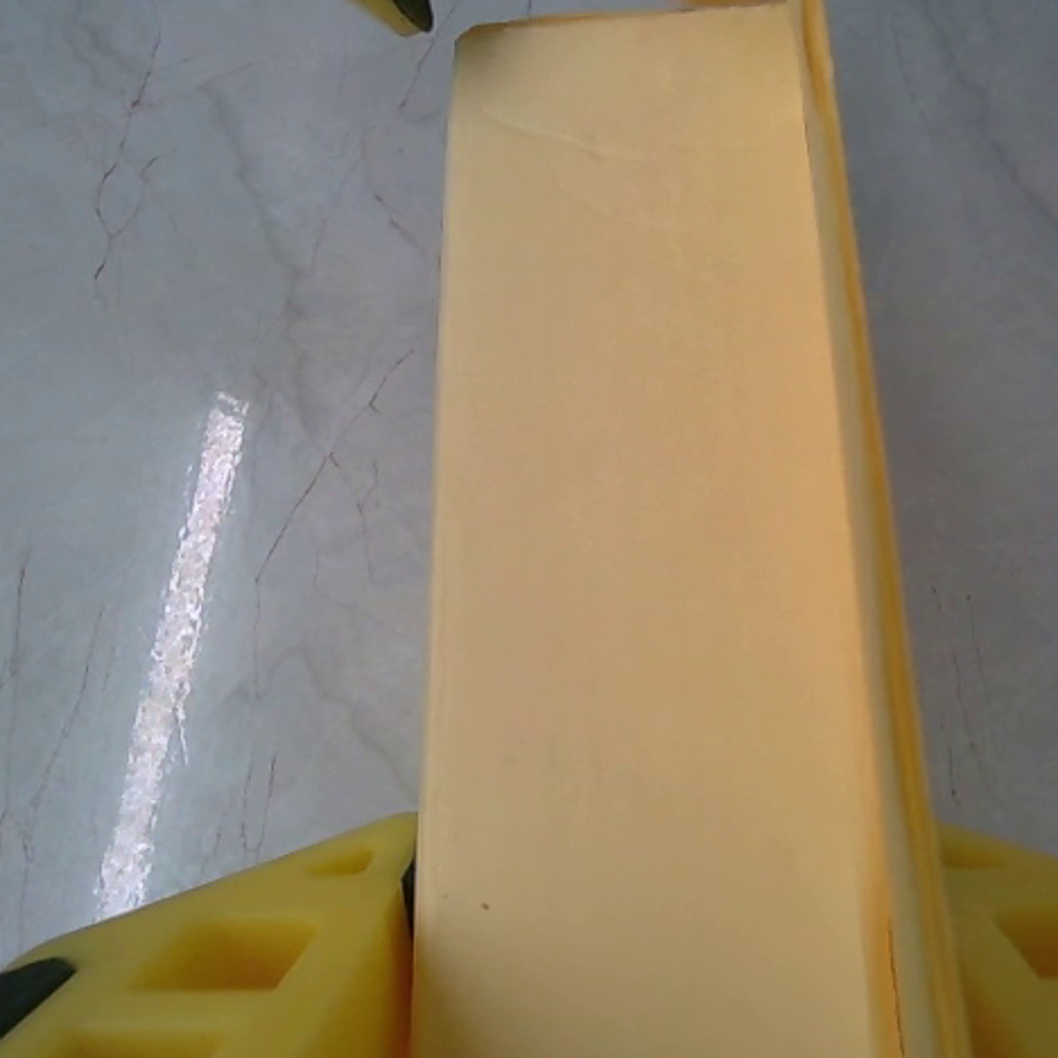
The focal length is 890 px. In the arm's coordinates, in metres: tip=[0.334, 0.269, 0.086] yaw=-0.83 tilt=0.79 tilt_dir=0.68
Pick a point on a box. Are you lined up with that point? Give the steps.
Box: at (638, 552)
Spot straight below the gripper: (652, 867)
Error right in the picture ≈ -0.003 m
Error up in the picture ≈ 0.027 m
Picture right, in the arm's axes = (cos(yaw), sin(yaw)) = (cos(-0.83), sin(-0.83)) = (0.675, -0.738)
Picture up, in the arm's axes = (-sin(yaw), cos(yaw)) = (0.738, 0.675)
Move = error right * picture right + error up * picture up = -0.003 * (0.675, -0.738) + 0.027 * (0.738, 0.675) = (0.018, 0.020) m
Target = tip + move = (0.334, 0.269) + (0.018, 0.020) = (0.352, 0.289) m
Length of the move = sqrt(0.018^2 + 0.020^2) = 0.027 m
Lined up (within 0.02 m)? 0.027 >= 0.02, so no
